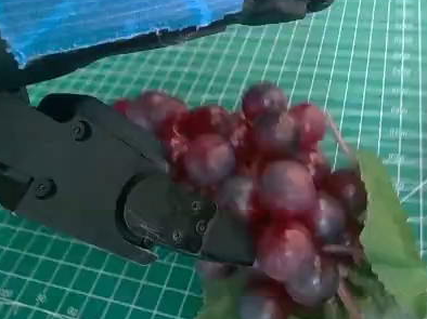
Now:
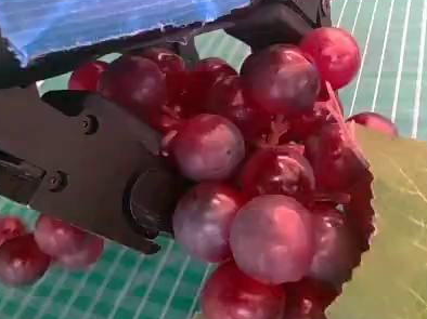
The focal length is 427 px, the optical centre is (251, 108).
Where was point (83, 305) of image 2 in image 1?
[59, 252]
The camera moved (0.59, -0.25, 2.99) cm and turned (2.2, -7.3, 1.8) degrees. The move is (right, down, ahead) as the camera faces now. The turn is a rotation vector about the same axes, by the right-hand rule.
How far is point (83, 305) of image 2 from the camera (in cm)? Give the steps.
Match in image 1: (59, 252)
Lens distortion: small
Without the rotation = (59, 252) rotated by (-2.2, 7.3, -1.8) degrees = (124, 268)
Shift in x = 124 - 83 = 41 px
Pixels from centre = 124 - 251 = -127 px
Depth = (focal length × move right - pixels from centre × move ahead) / shift = (427 × 0.59 - (-127) × 2.99) / 41 = (251.93 - (-379.73)) / 41 = 631.66 / 41 = 15.4 cm
